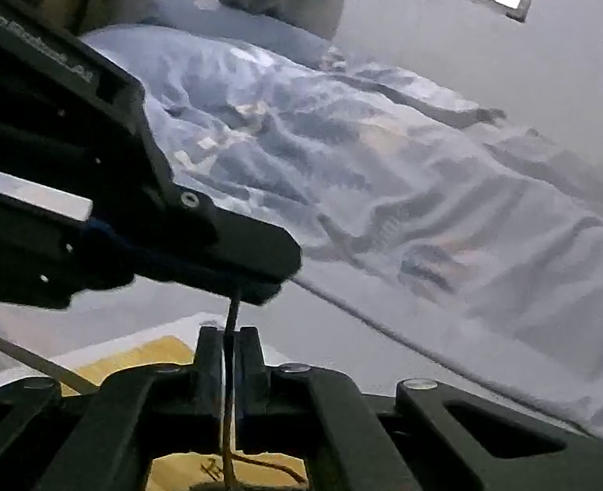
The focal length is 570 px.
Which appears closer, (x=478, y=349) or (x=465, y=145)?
(x=478, y=349)

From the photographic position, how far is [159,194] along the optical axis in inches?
5.67

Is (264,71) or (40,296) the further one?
(264,71)

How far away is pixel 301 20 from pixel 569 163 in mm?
761

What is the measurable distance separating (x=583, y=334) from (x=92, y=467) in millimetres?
794

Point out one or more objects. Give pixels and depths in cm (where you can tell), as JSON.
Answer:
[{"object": "thin brown shoelace", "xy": [225, 423]}, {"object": "blue-grey quilt", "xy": [381, 159], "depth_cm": 89.5}]

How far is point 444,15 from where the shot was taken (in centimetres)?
131.1

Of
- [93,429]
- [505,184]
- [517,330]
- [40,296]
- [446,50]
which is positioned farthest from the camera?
[446,50]

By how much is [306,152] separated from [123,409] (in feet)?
2.75

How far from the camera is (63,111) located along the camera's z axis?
0.12m

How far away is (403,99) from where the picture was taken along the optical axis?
1.14 metres

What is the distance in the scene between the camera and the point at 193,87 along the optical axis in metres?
1.08

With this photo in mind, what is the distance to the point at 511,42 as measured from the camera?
1261mm

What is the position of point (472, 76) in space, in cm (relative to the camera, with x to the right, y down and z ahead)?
(41.4, -38.9, 129.9)

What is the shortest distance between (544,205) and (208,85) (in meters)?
0.65

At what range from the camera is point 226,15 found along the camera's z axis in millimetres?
1387

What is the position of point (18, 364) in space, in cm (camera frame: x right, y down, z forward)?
(-17.1, 7.6, 32.2)

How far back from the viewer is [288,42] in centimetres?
132.9
